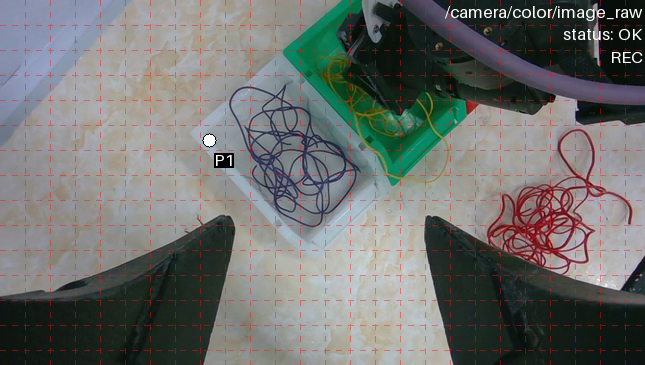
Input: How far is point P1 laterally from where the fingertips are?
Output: Left 11.6 cm
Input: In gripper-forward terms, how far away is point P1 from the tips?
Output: 15.8 cm
